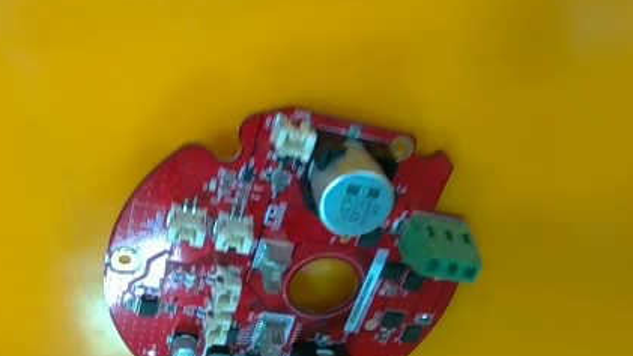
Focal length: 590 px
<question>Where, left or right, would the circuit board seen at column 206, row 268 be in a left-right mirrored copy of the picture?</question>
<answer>right</answer>
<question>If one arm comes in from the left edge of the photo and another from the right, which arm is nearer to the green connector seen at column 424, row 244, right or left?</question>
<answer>right</answer>
